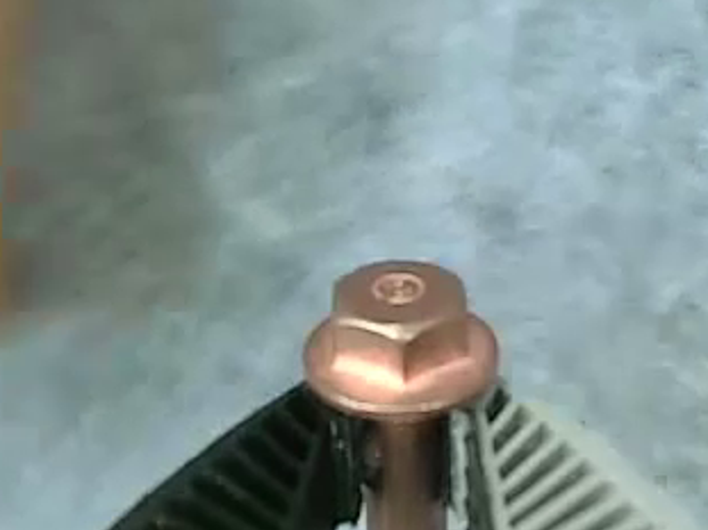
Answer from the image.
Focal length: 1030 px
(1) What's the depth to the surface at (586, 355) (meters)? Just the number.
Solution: 0.154
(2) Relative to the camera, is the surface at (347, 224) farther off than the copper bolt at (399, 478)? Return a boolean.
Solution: True
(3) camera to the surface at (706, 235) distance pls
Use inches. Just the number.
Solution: 5.6
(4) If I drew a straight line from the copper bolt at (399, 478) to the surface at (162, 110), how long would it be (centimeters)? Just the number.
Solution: 6.5
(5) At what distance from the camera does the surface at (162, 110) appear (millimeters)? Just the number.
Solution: 147
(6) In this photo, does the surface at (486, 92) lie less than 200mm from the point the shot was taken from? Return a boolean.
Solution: True
